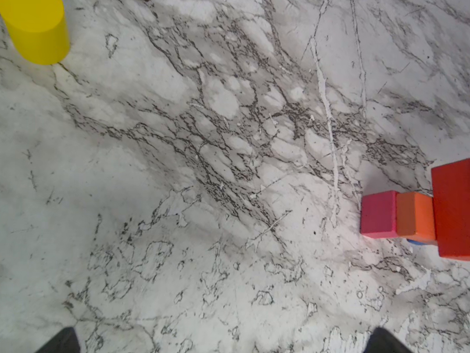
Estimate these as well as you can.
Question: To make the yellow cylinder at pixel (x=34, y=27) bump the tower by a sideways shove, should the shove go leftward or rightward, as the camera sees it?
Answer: rightward

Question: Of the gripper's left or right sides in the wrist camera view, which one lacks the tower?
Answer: left

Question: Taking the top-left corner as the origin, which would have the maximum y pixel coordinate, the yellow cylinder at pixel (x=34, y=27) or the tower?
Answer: the tower

